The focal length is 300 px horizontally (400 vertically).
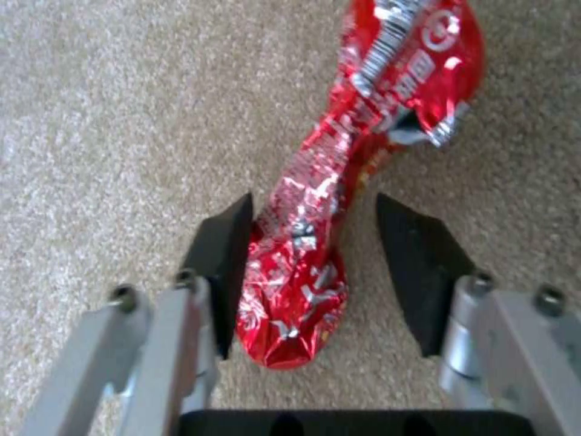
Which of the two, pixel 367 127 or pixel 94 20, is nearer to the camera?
pixel 367 127

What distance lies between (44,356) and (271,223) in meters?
0.17

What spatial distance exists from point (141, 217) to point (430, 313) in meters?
0.16

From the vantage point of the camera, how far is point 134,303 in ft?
0.26

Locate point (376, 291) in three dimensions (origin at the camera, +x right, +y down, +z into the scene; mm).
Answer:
(40, 26, 139)

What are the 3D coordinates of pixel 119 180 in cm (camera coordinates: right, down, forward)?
(-11.1, -1.8, 18.8)

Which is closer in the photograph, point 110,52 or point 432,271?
point 432,271

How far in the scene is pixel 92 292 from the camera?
0.18 m

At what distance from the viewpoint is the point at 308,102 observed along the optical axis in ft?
0.52

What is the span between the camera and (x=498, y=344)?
6.7 centimetres

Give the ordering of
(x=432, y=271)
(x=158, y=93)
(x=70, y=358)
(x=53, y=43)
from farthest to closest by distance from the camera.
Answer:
(x=53, y=43), (x=158, y=93), (x=432, y=271), (x=70, y=358)

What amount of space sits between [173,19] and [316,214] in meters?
0.16

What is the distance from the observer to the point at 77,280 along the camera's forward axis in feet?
0.60

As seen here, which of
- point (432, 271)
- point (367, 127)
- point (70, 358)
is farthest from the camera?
point (367, 127)

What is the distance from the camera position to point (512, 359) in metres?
0.06

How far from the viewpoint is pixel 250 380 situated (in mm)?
153

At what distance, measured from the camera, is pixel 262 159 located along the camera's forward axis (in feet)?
0.53

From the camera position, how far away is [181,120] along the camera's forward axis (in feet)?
0.60

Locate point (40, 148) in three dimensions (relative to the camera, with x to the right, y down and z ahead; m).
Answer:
(-0.185, -0.038, 0.215)

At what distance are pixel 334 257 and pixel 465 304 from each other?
0.173 feet

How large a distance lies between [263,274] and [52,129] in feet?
0.66

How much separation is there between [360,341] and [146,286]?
12.1cm

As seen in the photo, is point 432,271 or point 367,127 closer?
point 432,271
